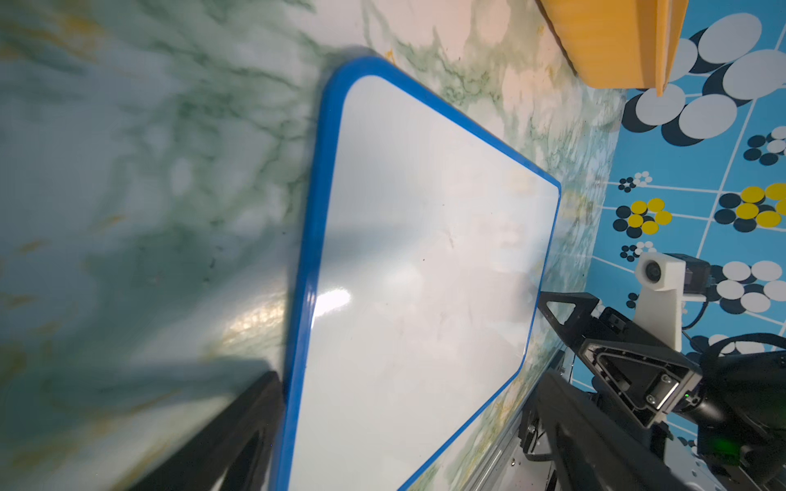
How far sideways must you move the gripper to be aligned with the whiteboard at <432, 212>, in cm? right: 1.5
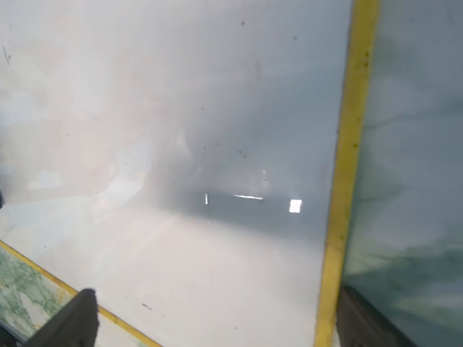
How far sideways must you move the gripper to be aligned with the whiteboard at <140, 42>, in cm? left: 2.7
